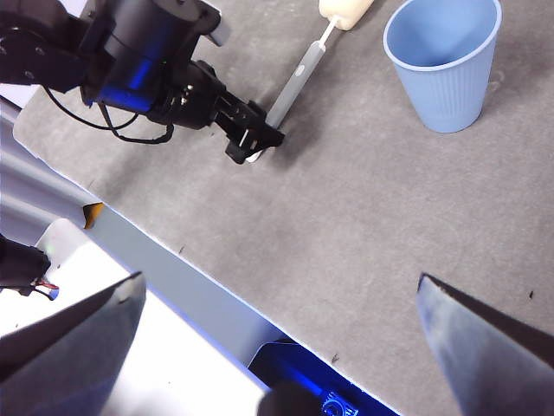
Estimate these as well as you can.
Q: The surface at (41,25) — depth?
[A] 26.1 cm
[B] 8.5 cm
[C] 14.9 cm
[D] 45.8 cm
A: A
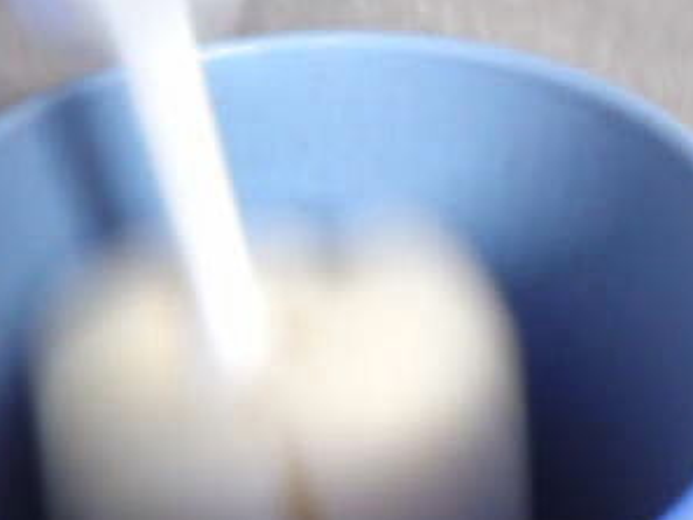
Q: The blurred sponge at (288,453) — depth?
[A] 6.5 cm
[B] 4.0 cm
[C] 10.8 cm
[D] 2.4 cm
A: C
